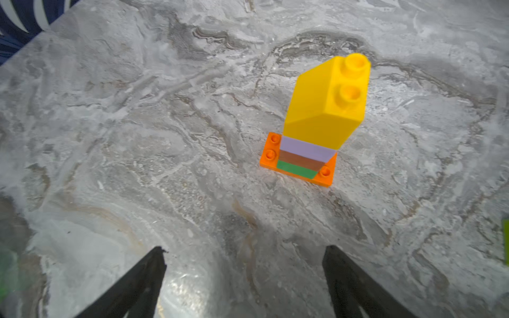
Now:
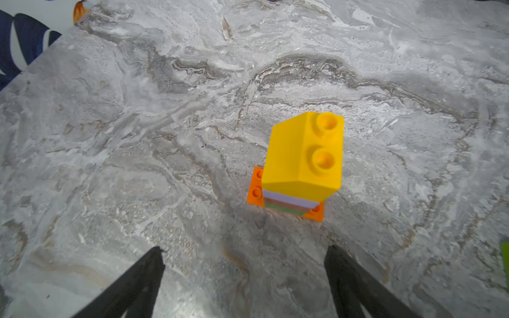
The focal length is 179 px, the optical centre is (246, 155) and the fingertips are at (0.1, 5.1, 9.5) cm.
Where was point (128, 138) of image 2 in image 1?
[146, 98]
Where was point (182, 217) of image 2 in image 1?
[196, 173]
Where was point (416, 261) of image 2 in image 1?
[418, 230]
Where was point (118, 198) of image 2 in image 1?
[136, 152]
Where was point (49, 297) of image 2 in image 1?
[70, 232]
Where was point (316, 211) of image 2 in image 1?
[327, 175]
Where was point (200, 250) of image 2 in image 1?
[212, 204]
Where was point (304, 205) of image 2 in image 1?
[319, 158]
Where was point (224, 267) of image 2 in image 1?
[234, 220]
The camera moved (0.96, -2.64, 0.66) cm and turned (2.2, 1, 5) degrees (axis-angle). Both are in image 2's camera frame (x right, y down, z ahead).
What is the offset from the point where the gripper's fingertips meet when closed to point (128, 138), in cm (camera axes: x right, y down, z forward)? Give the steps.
Match in image 1: (146, 98)
Lens distortion: small, but non-square pixels can throw off triangulation
Depth by eye ≈ 21.1 cm
Right of the camera = (x - centre x) × depth / focal length = (128 - 246) × 21.1 / 179 = -13.9 cm
Down from the camera = (y - centre y) × depth / focal length = (138 - 155) × 21.1 / 179 = -2.0 cm
Offset = (right, down, depth) - fingertips = (-13.9, -2.0, 21.1) - (0.1, 5.1, 9.5) = (-14.0, -7.1, 11.6) cm
Between the fingers? no
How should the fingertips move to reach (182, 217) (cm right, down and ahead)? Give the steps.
Match in image 1: (196, 173)
Lens distortion: small, but non-square pixels can throw off triangulation
Depth by eye ≈ 16.8 cm
Right of the camera ≈ -6.0 cm
Down from the camera ≈ 5.4 cm
Offset = (right, down, depth) - fingertips = (-6.0, 5.4, 16.8) - (0.1, 5.1, 9.5) = (-6.1, 0.3, 7.3) cm
Between the fingers? no
